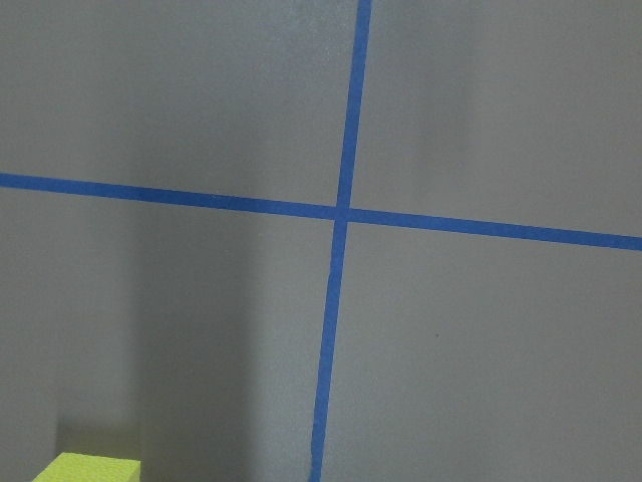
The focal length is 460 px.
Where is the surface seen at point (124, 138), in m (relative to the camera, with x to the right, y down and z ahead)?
(-0.144, -0.074, 0.339)

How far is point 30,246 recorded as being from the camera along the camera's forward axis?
0.342m

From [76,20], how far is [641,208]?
440mm

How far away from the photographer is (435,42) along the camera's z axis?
13.33 inches

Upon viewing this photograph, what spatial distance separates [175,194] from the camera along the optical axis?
1.121 feet

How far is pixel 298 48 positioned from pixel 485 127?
0.488 feet

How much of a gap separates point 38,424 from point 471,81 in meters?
0.414

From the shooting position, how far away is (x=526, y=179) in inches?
13.61

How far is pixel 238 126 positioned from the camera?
340mm

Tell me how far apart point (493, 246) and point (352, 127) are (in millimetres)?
138

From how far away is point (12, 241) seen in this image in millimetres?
342

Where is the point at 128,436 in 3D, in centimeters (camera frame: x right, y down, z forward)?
(-14.6, 15.0, 35.1)

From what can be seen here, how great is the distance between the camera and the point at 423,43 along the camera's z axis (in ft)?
1.110

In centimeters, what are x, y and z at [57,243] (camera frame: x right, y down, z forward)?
(-19.5, 0.3, 34.2)

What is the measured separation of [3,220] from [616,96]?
464mm

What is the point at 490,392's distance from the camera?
1.165 feet

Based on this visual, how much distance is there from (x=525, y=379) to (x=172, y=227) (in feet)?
0.956

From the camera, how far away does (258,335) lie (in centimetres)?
34.9
